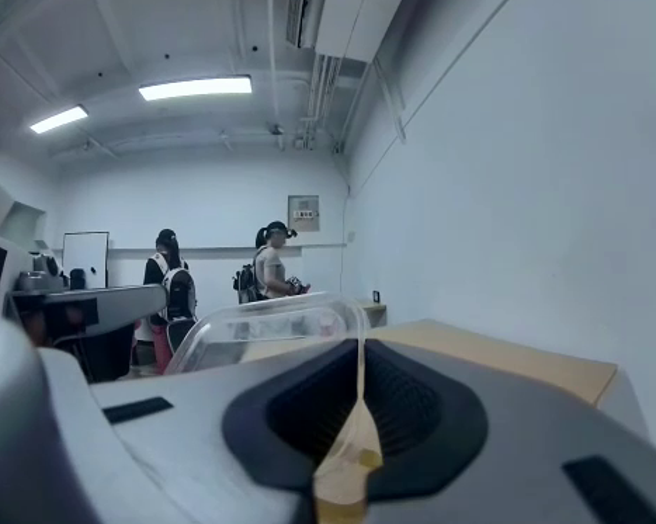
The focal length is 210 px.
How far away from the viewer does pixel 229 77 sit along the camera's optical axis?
5.000 ft

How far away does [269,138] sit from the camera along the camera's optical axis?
2982 millimetres

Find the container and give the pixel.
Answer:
(264, 321)

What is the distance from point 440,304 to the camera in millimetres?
1169

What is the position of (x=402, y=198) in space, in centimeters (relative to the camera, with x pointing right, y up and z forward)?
(58.1, 49.3, 154.8)

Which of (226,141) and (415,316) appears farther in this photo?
(226,141)

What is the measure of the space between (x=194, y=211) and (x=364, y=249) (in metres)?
2.59

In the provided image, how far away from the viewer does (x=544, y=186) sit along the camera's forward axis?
18.71 inches

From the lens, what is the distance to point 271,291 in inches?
73.09

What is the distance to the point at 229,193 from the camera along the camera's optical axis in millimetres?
3042

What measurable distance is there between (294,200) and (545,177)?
9.978ft

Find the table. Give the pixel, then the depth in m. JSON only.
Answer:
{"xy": [512, 356], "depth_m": 0.547}

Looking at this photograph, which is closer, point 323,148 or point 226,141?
point 226,141

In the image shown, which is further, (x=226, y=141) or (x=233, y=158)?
(x=233, y=158)

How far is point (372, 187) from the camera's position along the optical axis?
2.17 metres

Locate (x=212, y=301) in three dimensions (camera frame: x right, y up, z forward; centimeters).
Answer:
(-170.0, -60.1, 303.8)

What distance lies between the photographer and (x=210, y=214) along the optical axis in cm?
301.4

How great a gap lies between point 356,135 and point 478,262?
2563 millimetres

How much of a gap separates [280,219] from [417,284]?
2311mm
